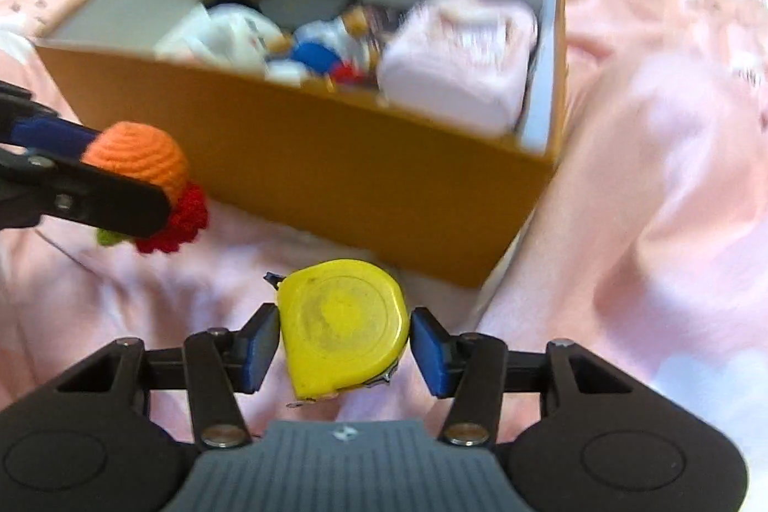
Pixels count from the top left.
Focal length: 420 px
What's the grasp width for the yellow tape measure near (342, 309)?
I'd say 0.040 m.
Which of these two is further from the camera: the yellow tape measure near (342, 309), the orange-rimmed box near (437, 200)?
The farther one is the orange-rimmed box.
